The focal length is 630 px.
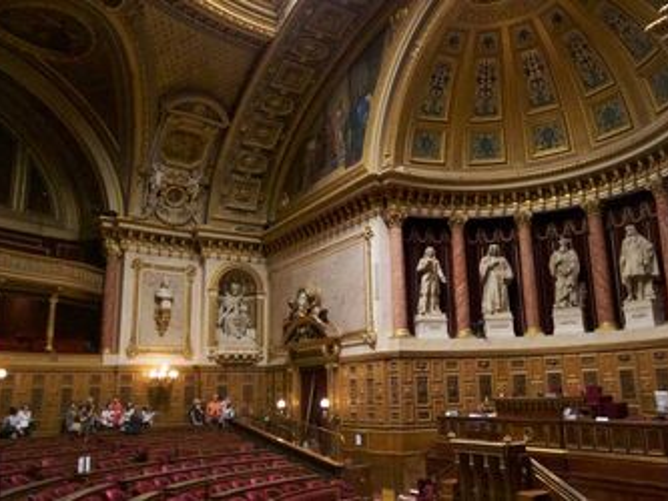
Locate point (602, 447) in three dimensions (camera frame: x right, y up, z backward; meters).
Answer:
(4.50, -3.30, -10.47)

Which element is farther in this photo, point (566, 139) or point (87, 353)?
point (87, 353)

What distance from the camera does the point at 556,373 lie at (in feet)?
54.3

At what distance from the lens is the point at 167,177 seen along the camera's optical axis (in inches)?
907

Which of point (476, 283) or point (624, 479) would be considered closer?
point (624, 479)

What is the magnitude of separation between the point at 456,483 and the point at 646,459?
2.93 metres

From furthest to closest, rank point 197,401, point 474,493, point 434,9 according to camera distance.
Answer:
point 197,401 → point 434,9 → point 474,493

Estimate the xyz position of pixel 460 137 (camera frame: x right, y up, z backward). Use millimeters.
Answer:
(3847, 3442, -19146)

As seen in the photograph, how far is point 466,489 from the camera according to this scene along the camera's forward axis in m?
9.17

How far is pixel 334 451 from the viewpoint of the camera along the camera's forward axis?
16619 mm

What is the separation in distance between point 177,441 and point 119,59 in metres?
12.0

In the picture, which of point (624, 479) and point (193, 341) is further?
point (193, 341)

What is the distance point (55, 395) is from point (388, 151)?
1277 cm

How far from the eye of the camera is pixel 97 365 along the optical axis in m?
20.7

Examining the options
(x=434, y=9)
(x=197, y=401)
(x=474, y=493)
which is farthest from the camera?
(x=197, y=401)

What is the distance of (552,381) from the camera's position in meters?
16.6

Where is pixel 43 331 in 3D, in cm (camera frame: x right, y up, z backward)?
(-986, -276, -2191)

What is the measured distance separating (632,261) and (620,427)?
23.9 feet

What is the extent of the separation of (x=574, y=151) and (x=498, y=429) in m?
9.09

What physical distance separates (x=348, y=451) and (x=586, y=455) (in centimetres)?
808

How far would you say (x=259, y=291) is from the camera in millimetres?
23779

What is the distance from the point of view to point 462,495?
9239 millimetres

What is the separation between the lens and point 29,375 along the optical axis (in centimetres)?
1978
